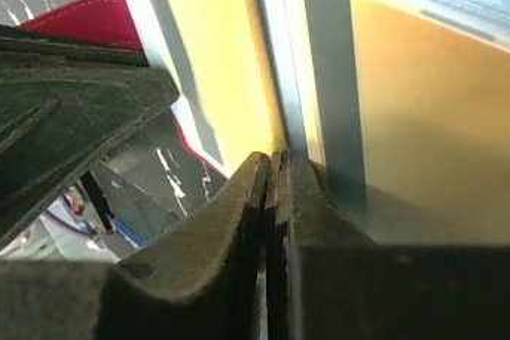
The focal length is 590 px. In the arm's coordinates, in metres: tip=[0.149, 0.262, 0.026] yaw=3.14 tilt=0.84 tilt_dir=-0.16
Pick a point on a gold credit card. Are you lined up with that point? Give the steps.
Gold credit card: pixel (418, 109)
Spot straight below the gripper: (281, 154)
Offset right in the picture ≈ 0.037 m
Offset up in the picture ≈ 0.045 m
Picture right, in the arm's axes = (cos(yaw), sin(yaw)) = (cos(3.14), sin(3.14)) = (-1.000, 0.002)
Picture up, in the arm's axes = (-sin(yaw), cos(yaw)) = (-0.002, -1.000)
Move = offset right * picture right + offset up * picture up = 0.037 * (-1.000, 0.002) + 0.045 * (-0.002, -1.000) = (-0.037, -0.045) m
Target = tip + move = (0.149, 0.262) + (-0.037, -0.045) = (0.112, 0.217) m
Length of the move = sqrt((-0.037)^2 + (-0.045)^2) = 0.058 m
Lined up (within 0.02 m)? 0.058 >= 0.02, so no
